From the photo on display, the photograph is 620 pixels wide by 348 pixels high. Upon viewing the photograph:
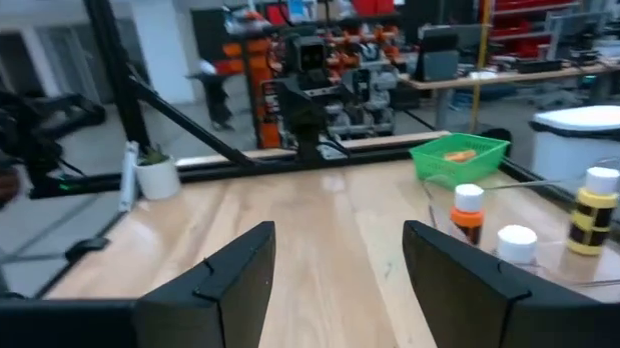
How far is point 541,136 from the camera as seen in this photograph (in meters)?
1.748

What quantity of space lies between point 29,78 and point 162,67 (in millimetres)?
1910

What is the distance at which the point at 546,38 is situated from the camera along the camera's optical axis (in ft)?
12.842

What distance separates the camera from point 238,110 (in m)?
2.867

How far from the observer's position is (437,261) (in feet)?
0.273

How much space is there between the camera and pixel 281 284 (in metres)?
0.390

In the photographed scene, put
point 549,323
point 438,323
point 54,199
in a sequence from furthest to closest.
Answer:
1. point 54,199
2. point 438,323
3. point 549,323

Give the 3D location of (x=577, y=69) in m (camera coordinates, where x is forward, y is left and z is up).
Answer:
(2.114, -1.737, 0.680)

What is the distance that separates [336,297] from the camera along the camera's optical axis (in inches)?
14.19

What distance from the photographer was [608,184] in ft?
1.135

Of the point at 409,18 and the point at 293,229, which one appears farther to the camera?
the point at 409,18

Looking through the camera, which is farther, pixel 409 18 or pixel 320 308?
pixel 409 18

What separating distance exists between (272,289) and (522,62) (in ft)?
8.569

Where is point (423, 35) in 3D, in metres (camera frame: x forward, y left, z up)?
(2.085, -0.724, 0.887)

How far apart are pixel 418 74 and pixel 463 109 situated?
1473mm

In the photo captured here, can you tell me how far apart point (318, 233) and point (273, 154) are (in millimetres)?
350

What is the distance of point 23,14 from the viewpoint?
4.590 meters

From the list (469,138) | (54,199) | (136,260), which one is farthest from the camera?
(54,199)

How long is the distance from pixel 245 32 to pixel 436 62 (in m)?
1.394

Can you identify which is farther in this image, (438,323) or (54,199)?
(54,199)

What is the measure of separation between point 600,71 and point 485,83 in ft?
2.493

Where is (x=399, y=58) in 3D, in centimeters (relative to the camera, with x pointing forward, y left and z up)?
(225.4, -61.6, 79.9)

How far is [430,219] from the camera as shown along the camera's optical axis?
491mm
